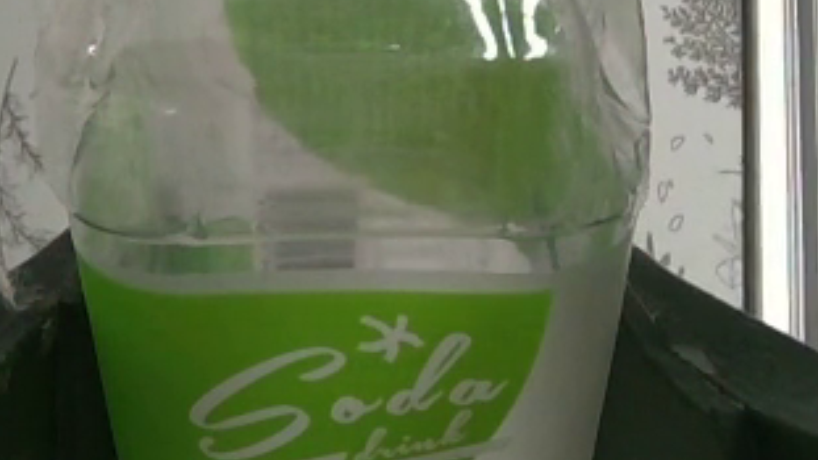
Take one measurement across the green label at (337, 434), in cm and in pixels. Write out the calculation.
True size: about 3.7 cm
Endpoints: (111, 422), (503, 443)
Apparent size = sqrt((503 - 111)^2 + (443 - 422)^2) = 393 px
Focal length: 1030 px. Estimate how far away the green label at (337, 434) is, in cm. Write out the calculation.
Distance from the camera = focal length * true size / apparent size = 1030 * 3.7 / 393 = 9.7 cm
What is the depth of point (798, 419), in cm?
6.7
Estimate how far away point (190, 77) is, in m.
0.085
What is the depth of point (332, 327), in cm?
8.5
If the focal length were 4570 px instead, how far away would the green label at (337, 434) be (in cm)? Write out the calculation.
Distance from the camera = focal length * true size / apparent size = 4570 * 3.7 / 393 = 43.0 cm
